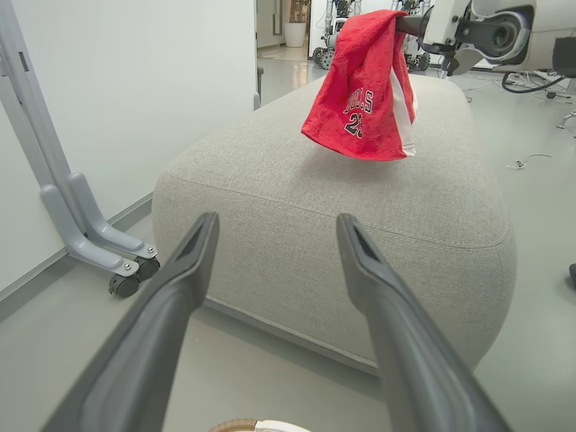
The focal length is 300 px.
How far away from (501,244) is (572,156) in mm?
1527

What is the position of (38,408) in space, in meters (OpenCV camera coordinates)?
(-0.415, 0.324, 0.452)

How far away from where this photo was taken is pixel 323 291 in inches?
15.65

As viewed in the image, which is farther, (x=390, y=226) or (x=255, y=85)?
(x=255, y=85)

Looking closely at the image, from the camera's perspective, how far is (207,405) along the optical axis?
48.6cm

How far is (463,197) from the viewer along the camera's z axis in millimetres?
384

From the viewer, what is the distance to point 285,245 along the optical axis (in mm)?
392

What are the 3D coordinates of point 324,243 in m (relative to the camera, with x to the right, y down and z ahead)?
(0.046, 0.034, 0.375)

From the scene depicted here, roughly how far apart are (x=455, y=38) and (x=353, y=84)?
11.2 centimetres

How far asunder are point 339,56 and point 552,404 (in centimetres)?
66.5

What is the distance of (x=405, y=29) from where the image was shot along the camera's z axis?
0.334m

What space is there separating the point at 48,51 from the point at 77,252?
434mm

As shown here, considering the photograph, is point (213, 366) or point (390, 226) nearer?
point (390, 226)

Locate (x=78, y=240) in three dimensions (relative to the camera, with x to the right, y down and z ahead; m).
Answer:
(-0.496, 0.060, 0.663)

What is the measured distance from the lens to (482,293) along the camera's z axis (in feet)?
1.134

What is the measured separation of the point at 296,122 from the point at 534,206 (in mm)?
949

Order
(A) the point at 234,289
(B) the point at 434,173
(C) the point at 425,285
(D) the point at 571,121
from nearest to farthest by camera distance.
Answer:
(C) the point at 425,285, (B) the point at 434,173, (A) the point at 234,289, (D) the point at 571,121

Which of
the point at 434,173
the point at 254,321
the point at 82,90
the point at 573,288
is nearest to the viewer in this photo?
the point at 434,173

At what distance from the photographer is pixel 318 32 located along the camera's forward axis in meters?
3.621

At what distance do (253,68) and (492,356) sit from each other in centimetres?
129.5

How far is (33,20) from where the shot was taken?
489 mm

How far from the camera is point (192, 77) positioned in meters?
0.942

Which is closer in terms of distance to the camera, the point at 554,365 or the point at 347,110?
the point at 347,110
